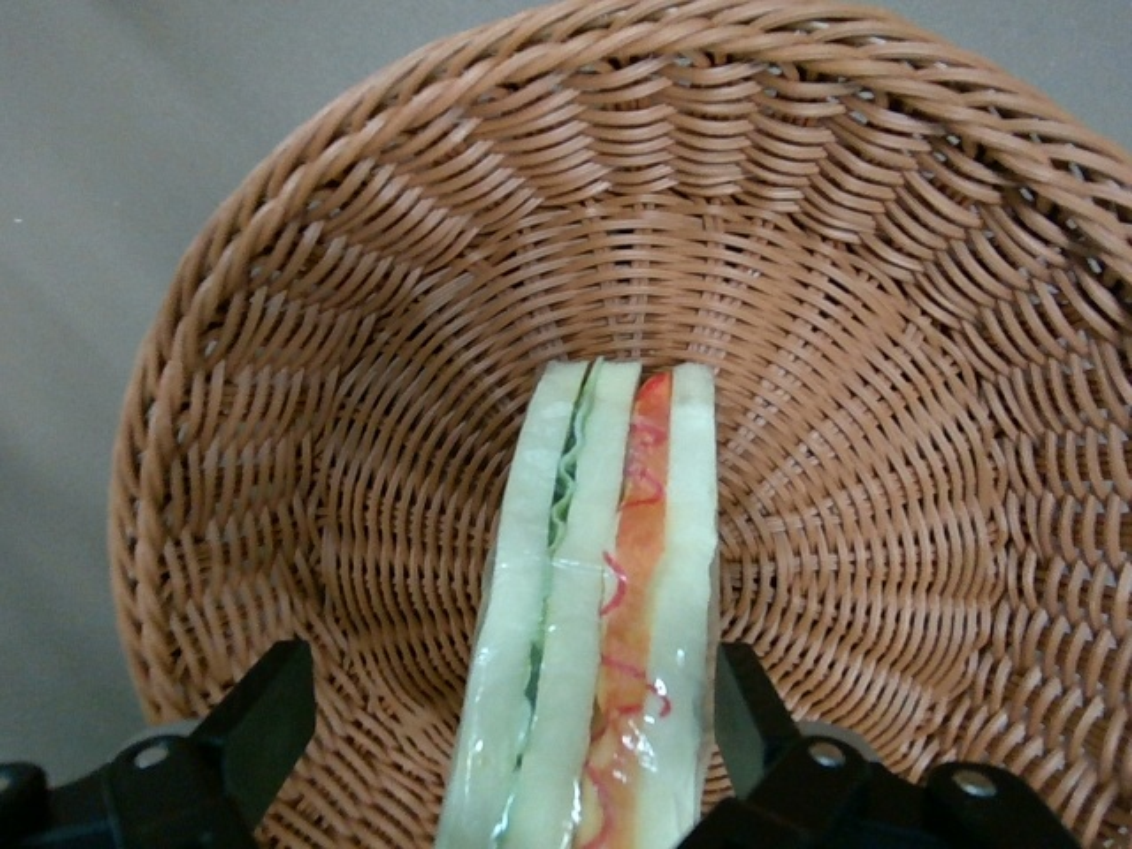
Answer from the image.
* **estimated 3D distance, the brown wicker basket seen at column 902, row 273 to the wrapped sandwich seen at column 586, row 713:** 14.5 cm
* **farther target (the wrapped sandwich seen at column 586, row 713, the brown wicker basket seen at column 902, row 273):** The brown wicker basket
